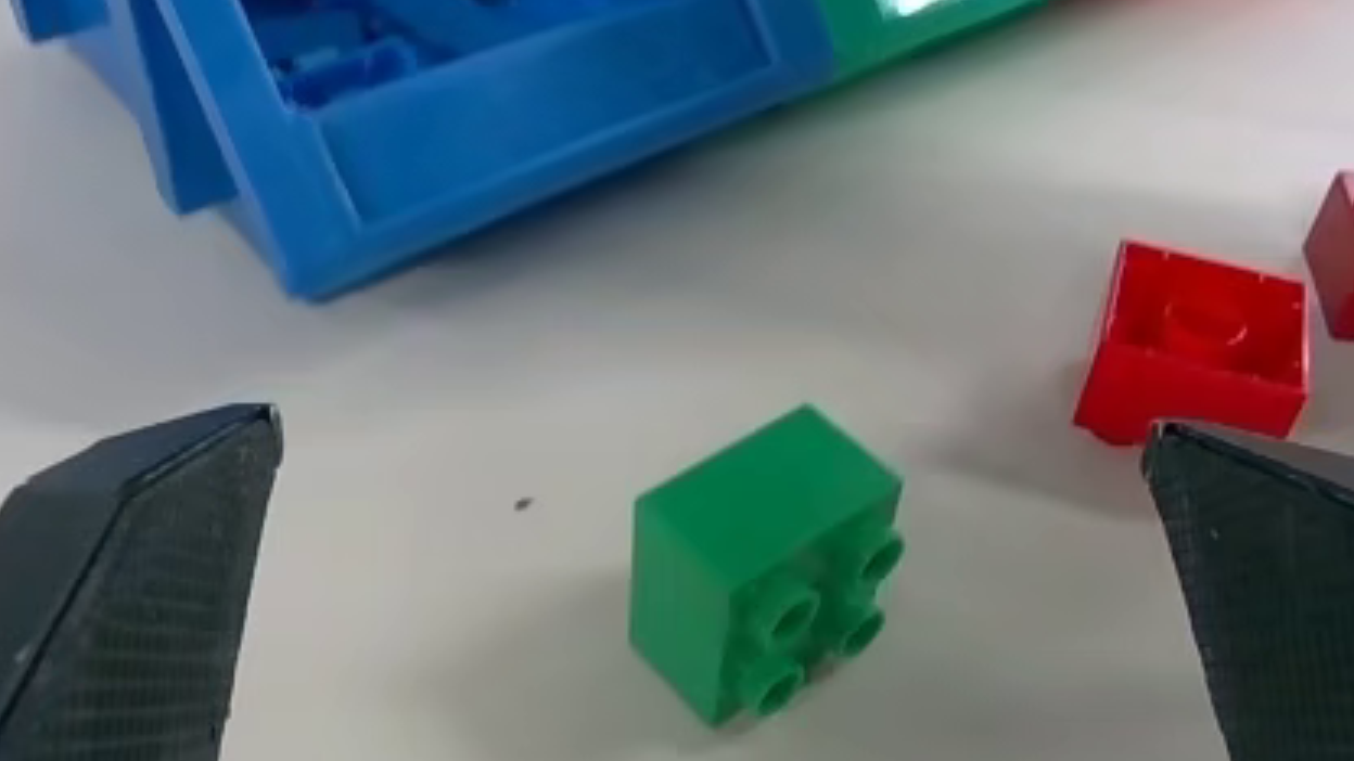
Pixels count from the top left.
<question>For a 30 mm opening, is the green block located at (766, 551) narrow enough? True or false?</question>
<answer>false</answer>
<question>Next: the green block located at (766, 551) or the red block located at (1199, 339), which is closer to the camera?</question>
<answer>the green block</answer>
